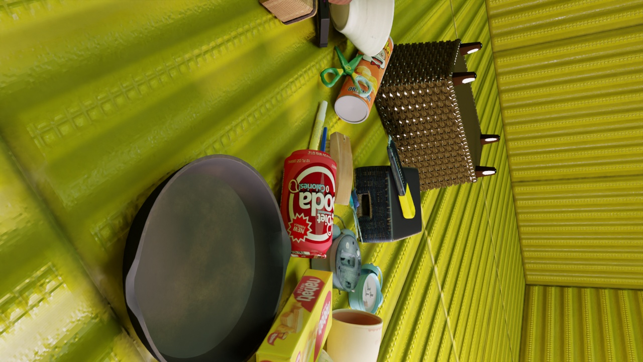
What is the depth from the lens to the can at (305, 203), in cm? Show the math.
Edge pixels: (311, 149), (303, 257)
Physical size across the view ≈ 15.0 cm
Size in the image = sqrt((311 - 303)^2 + (257 - 149)^2) = 108 px
Focal length ≈ 460 px
Depth = focal length * physical size / size in the image = 460 * 15.0 / 108 = 63.9 cm
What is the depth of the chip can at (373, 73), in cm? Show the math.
Edge pixels: (389, 37), (355, 124)
Physical size across the view ≈ 17.4 cm
Size in the image = sqrt((389 - 355)^2 + (124 - 37)^2) = 93 px
Depth = focal length * physical size / size in the image = 460 * 17.4 / 93 = 86.1 cm
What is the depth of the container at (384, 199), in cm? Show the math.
Edge pixels: (387, 165), (387, 242)
Physical size across the view ≈ 15.3 cm
Size in the image = 242 - 165 = 77 px
Depth = focal length * physical size / size in the image = 460 * 15.3 / 77 = 91.4 cm
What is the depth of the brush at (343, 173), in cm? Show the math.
Edge pixels: (336, 132), (346, 205)
Physical size across the view ≈ 12.2 cm
Size in the image = sqrt((346 - 336)^2 + (205 - 132)^2) = 74 px
Depth = focal length * physical size / size in the image = 460 * 12.2 / 74 = 75.8 cm
